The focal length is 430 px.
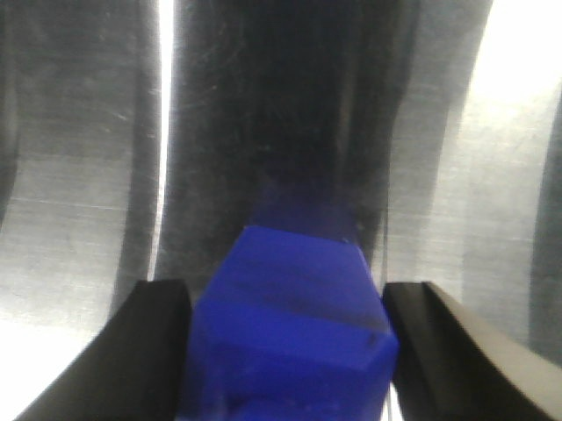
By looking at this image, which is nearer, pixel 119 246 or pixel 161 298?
pixel 161 298

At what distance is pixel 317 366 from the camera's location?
0.078 metres

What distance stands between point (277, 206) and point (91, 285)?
0.075 meters

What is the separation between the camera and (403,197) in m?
0.146

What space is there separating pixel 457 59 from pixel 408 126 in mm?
25

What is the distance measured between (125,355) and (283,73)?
97mm

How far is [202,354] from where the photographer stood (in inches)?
3.24

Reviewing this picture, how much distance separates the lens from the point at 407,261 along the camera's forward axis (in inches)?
5.91

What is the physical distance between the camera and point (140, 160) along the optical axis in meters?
0.149

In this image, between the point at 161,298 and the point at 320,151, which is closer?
the point at 161,298

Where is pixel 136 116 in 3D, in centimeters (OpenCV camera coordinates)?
(-4.8, -2.7, 14.6)

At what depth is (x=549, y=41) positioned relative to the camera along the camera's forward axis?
0.135 meters

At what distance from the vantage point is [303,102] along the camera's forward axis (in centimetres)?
14.1

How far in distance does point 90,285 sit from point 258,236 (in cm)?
6.8

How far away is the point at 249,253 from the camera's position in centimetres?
12.5

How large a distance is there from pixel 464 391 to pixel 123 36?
0.445 feet

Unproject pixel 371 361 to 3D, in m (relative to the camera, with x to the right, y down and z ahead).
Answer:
(0.017, 0.030, 0.080)

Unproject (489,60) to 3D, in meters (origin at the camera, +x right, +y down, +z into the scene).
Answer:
(0.065, -0.043, 0.137)

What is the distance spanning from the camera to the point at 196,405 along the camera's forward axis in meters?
0.086

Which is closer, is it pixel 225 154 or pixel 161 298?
pixel 161 298

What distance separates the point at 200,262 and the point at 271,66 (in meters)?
0.072
